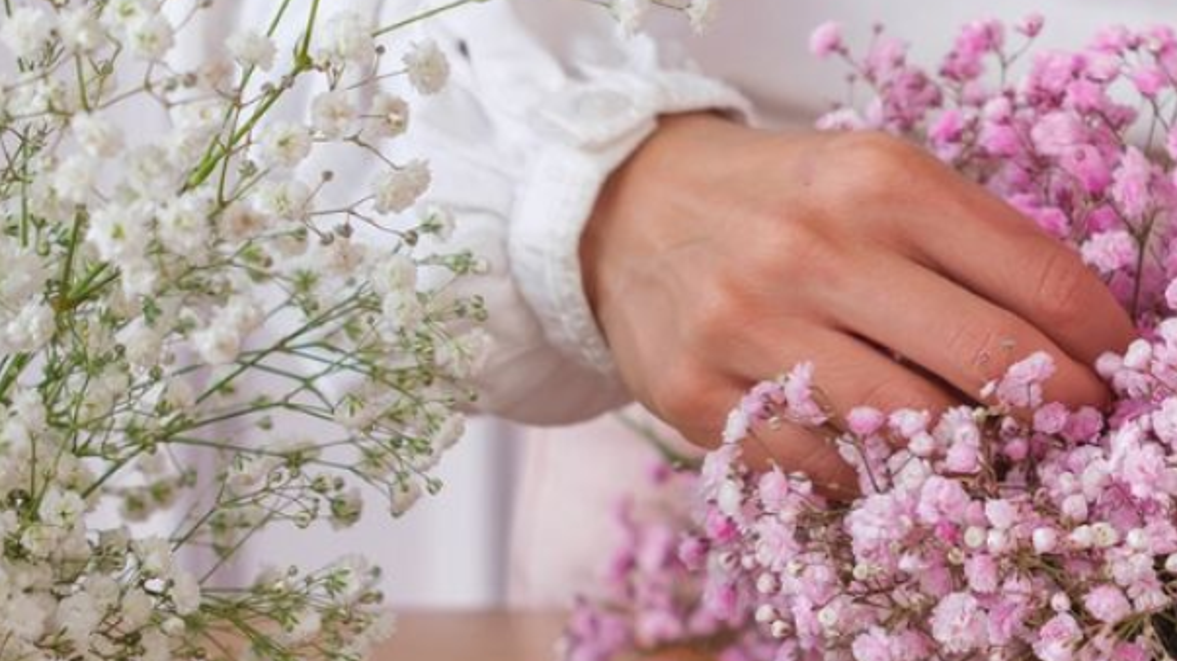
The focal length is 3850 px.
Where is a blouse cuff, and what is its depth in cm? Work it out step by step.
Position in the image: (578, 180)
Opposite edges: (533, 312), (641, 71)
Span in the image = √((641 − 533)² + (312 − 71)²) = 264 px
Physical span ≈ 6.7 cm
Depth = focal length × physical span / span in the image = 3850 × 6.7 / 264 = 97.7 cm
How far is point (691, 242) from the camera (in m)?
0.932
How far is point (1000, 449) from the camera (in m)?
0.829
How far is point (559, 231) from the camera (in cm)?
97.1
